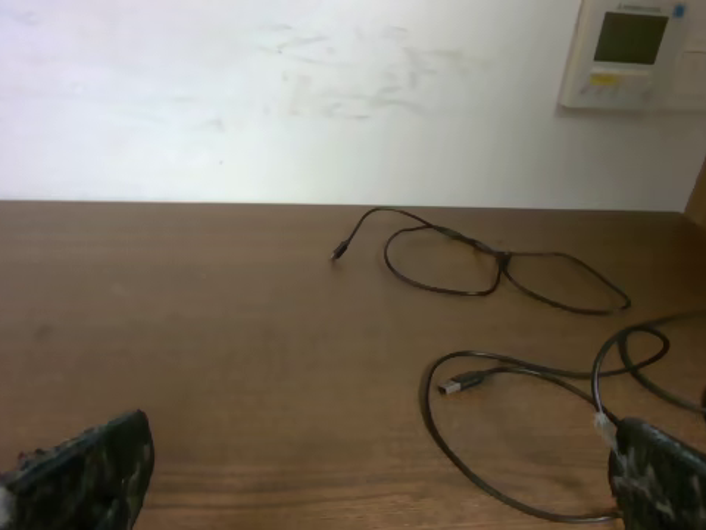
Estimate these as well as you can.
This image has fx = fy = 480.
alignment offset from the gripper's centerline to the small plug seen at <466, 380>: right 58 mm / down 153 mm
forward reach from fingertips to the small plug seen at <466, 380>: 213 mm
